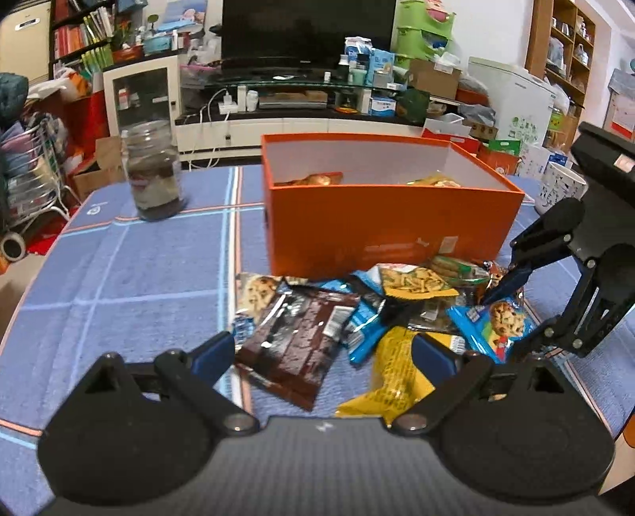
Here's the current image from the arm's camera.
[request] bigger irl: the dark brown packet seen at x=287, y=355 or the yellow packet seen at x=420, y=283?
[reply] dark brown packet
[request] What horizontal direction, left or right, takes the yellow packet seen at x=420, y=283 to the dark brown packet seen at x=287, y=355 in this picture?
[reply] left
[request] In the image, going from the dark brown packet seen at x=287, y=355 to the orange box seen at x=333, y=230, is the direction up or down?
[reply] up
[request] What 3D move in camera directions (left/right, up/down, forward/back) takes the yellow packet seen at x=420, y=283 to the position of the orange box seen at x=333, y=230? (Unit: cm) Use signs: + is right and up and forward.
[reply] (-7.6, +4.7, +0.4)
